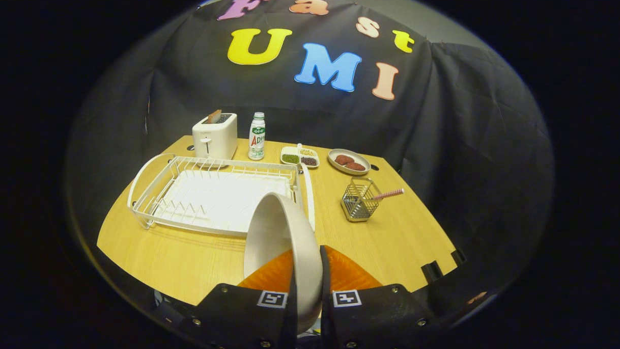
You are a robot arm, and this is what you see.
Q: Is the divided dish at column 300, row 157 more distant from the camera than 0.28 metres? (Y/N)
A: Y
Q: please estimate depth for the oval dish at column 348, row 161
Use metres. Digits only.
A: 0.694
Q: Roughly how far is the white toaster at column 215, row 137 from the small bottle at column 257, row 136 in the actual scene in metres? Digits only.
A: 0.148
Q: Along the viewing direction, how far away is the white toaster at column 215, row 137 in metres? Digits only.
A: 0.436
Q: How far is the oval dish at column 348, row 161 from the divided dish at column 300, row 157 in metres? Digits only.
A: 0.208
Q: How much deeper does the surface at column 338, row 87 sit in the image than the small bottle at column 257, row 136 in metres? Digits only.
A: 0.268
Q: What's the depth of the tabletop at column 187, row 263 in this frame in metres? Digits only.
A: 0.216
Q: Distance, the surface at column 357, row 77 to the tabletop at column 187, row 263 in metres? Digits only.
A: 1.154
